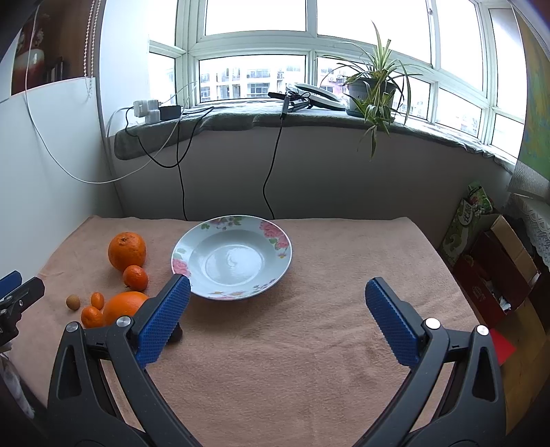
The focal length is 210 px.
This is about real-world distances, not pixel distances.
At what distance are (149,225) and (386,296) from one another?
0.446 meters

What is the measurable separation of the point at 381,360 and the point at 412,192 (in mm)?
523

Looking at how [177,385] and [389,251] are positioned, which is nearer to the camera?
[177,385]

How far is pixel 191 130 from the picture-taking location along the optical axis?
0.444 m

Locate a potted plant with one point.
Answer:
[373,89]

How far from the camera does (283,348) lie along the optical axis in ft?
0.658

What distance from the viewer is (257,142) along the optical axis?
46.5 cm

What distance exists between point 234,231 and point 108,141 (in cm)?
49.6

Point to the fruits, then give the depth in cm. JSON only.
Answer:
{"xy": [127, 250], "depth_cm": 27.0}

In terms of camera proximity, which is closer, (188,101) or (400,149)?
(400,149)

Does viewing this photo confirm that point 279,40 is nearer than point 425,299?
No

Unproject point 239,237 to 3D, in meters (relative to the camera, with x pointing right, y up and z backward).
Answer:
(-0.062, -0.034, -0.352)

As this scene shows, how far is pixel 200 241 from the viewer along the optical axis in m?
0.331

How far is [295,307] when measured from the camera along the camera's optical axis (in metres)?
0.250

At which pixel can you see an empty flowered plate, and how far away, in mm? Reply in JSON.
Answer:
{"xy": [192, 240], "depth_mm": 325}

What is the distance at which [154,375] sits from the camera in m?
0.155

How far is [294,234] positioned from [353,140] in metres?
0.280

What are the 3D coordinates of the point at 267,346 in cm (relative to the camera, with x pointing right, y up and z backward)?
(-0.9, -14.3, -20.4)

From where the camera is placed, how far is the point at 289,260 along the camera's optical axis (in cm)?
27.8

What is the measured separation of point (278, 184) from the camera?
1.703 feet
